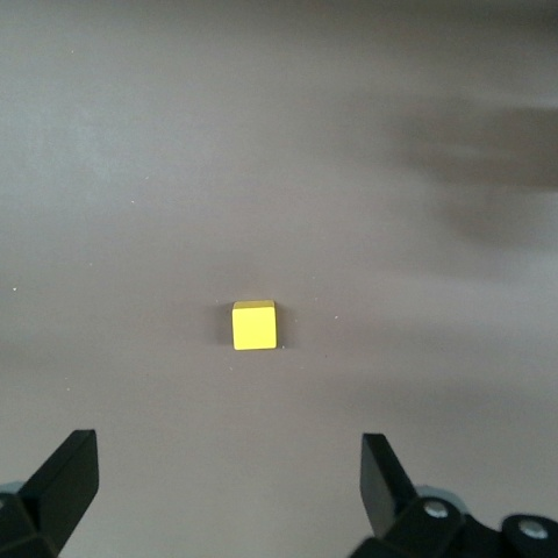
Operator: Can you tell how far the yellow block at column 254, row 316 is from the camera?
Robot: 0.522 m
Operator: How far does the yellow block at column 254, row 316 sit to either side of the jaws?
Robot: right by 0.003 m
